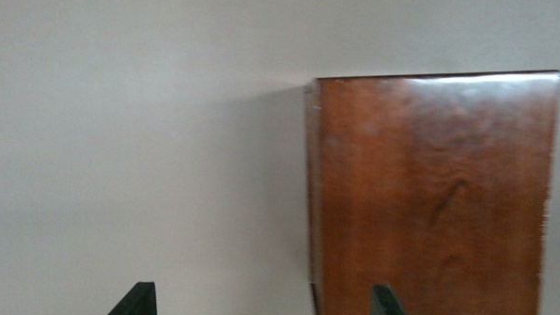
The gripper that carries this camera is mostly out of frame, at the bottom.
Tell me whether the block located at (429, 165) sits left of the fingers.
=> No
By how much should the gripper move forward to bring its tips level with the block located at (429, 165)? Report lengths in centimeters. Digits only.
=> 23.6
